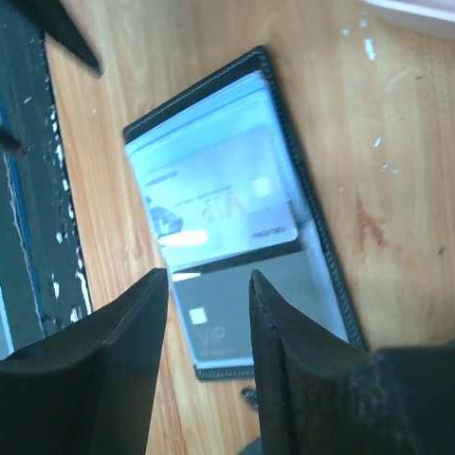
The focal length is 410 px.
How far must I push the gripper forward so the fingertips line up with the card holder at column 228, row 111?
88 mm more.
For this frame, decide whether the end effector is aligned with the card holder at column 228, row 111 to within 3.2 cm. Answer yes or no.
Yes.
